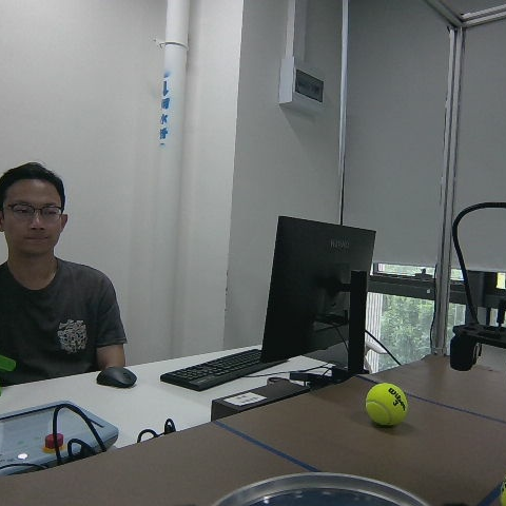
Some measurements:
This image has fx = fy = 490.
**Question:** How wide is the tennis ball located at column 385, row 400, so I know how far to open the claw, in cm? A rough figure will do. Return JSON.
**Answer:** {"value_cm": 7}

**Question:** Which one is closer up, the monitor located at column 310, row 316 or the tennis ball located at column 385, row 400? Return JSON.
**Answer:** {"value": "tennis ball"}

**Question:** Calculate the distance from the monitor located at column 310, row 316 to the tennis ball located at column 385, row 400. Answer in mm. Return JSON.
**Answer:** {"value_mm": 396}

